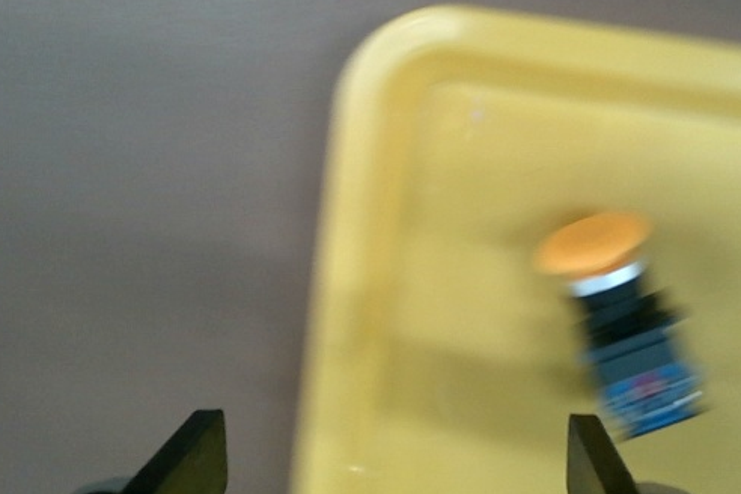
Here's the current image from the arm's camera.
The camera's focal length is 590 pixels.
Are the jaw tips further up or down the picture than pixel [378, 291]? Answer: down
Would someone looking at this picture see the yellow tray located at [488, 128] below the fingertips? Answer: no
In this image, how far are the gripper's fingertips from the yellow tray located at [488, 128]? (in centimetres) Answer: 11.7 cm
